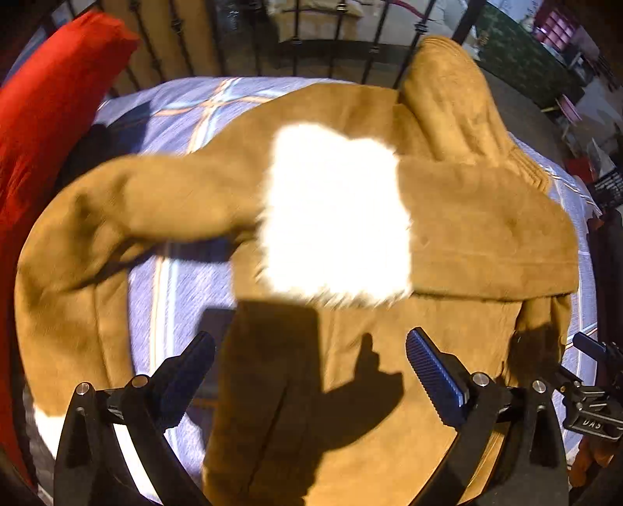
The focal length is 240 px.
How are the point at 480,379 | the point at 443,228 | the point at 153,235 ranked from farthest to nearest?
the point at 443,228, the point at 153,235, the point at 480,379

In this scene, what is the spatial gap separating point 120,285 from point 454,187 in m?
0.327

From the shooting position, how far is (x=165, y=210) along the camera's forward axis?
12.2 cm

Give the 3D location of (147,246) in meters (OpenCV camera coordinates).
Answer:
(-0.144, -0.012, 0.175)

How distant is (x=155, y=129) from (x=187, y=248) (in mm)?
193

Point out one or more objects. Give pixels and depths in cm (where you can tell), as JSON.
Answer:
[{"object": "tan suede coat", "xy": [487, 234], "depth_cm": 17.8}, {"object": "red pillow", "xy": [47, 97]}, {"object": "white fleece cuff", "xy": [335, 214]}]

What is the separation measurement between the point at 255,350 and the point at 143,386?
99mm

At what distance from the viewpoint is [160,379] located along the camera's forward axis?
0.065 meters

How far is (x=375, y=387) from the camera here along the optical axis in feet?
0.496

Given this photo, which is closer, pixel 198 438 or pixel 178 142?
pixel 198 438

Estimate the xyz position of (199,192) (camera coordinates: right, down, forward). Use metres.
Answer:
(-0.066, -0.040, 0.127)

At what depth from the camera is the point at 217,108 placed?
0.247 metres

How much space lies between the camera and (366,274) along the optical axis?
17.0cm

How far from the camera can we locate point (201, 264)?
195mm

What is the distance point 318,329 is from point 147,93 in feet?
1.456

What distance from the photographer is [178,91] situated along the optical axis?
25.4cm

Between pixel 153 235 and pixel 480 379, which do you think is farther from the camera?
pixel 153 235

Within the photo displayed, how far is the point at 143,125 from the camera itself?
23.5 centimetres
